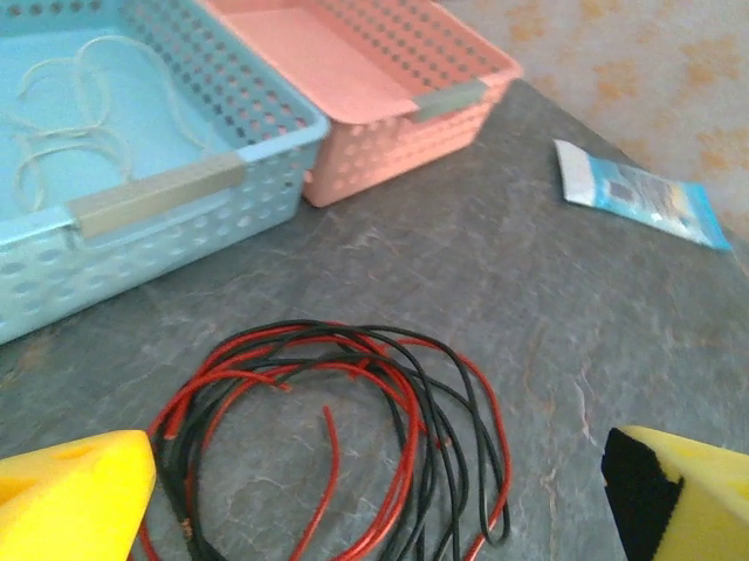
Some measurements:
Q: left shift needed to align gripper with the pink basket at (406, 82)? True or false?
A: False.
Q: how much sideways and how much vertical for the gripper to target the blue basket at (108, 234)
A: 0.123 m left, 0.000 m up.
Q: Tool tip moves 1 m along its heading. Still short of the pink basket at (406, 82) afterwards? True or false?
A: False.
Q: Estimate the distance from the camera to the blue basket at (108, 234).
A: Roughly 0.210 m.
